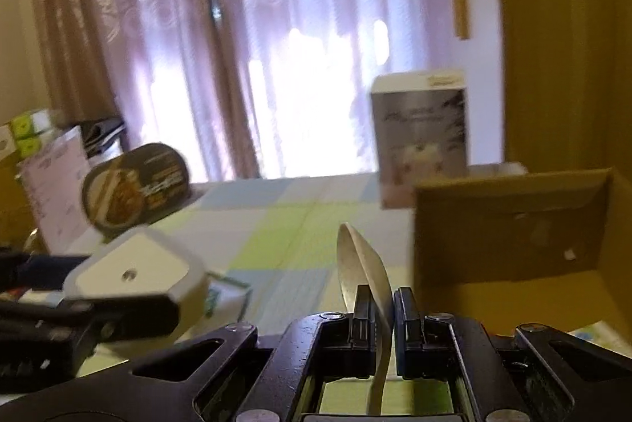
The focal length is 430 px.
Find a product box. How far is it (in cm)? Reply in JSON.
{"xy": [419, 109], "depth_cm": 56.2}
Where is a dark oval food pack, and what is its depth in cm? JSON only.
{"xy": [134, 189], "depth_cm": 63.7}
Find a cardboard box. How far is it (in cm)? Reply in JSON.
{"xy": [568, 252], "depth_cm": 43.6}
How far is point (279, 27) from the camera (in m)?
1.434
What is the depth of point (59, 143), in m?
1.114
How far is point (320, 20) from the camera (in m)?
1.414
